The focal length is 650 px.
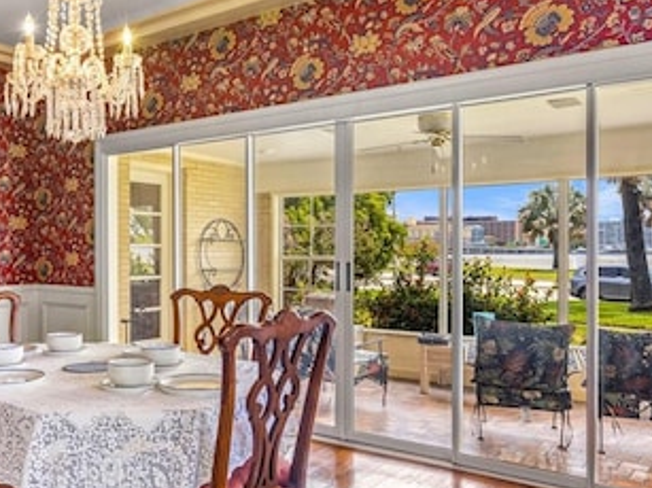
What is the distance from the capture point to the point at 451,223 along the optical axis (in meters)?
3.91

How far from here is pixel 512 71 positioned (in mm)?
3567

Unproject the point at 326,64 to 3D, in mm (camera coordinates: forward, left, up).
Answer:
(4154, 26, 1112)

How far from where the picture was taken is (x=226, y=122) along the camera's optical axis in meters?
4.49

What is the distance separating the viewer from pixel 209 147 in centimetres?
470

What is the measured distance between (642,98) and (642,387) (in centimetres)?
142

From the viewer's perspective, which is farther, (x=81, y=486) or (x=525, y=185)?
(x=525, y=185)

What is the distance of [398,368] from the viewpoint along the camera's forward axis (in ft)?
14.0

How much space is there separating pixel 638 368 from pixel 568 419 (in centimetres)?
45

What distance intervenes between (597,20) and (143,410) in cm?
286

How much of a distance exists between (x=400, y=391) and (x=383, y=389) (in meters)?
0.10

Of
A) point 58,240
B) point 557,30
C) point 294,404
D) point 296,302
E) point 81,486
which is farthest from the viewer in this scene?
point 58,240

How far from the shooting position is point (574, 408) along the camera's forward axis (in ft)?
12.0

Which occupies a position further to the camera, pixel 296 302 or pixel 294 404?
pixel 296 302

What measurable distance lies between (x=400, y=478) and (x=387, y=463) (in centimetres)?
25

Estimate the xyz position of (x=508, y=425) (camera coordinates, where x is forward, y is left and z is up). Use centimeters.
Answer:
(383, -98, -101)

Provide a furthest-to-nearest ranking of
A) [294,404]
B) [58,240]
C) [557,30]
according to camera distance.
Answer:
[58,240]
[557,30]
[294,404]

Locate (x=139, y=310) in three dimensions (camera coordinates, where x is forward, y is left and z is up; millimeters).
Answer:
(5109, 1522, -543)

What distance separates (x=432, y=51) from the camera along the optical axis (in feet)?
12.6

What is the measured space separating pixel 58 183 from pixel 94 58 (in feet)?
10.3

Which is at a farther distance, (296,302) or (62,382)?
(296,302)

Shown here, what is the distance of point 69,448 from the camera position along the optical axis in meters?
1.71

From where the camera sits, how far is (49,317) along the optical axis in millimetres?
5401
